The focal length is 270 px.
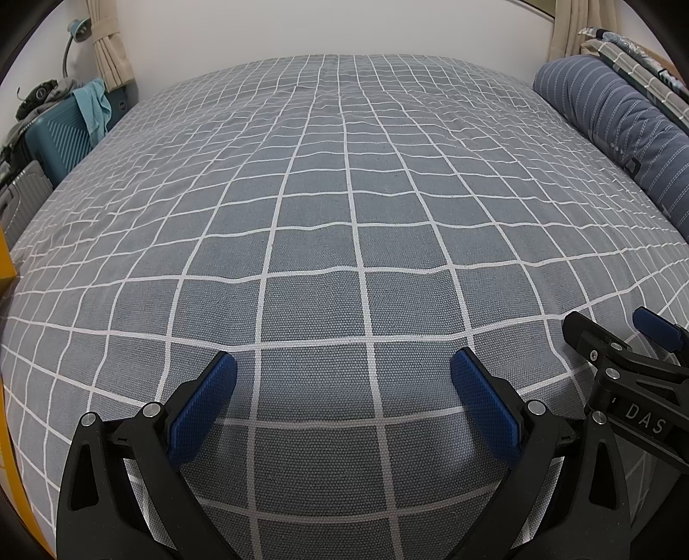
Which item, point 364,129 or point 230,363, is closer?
point 230,363

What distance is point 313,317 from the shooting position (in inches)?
4.54

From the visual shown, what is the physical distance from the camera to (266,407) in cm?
9.0

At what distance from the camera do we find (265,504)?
0.07 m

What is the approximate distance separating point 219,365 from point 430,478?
0.09m

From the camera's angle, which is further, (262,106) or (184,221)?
(262,106)

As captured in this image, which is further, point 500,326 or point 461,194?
point 461,194

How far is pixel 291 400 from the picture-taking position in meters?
0.09

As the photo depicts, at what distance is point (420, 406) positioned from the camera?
89 millimetres

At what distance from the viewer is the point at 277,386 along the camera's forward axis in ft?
0.31

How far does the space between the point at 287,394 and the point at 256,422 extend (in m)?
0.02

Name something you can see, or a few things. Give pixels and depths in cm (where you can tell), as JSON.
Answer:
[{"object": "white grid", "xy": [345, 206], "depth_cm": 17.0}, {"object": "blue striped bolster pillow", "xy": [611, 125]}]

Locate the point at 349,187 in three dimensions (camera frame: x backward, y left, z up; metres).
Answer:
(-0.186, -0.006, 0.071)

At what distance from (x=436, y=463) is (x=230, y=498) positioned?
7.6cm

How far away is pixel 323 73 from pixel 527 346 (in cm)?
71.4

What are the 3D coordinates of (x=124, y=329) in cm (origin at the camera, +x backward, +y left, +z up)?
(-11.0, 12.2, -2.6)

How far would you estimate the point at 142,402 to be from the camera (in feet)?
0.28

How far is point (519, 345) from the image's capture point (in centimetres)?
10.0
